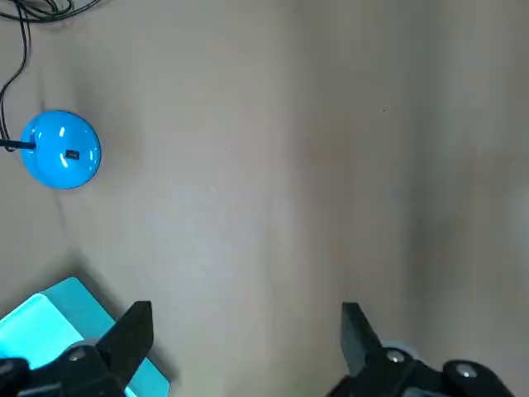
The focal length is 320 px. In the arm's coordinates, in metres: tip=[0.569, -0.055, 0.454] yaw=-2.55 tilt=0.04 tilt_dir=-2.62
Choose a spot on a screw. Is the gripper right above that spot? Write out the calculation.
Screw: pixel (465, 370)
Spot straight below the gripper: (255, 198)
Gap right in the image ≈ 0.062 m
Gap up in the image ≈ 0.012 m (measured parallel to the ground, though from here the point appears below the landing spot)
Image right, in the arm's axes = (cos(yaw), sin(yaw)) = (cos(-2.55), sin(-2.55)) = (-0.830, -0.558)
Image up, in the arm's axes = (-sin(yaw), cos(yaw)) = (0.558, -0.830)
Move = gap right * image right + gap up * image up = 0.062 * (-0.830, -0.558) + 0.012 * (0.558, -0.830) = (-0.045, -0.045) m
Target = tip + move = (0.569, -0.055) + (-0.045, -0.045) = (0.524, -0.100) m
Length of the move = sqrt((-0.045)^2 + (-0.045)^2) = 0.064 m
Lined up (within 0.02 m)? 0.064 >= 0.02, so no
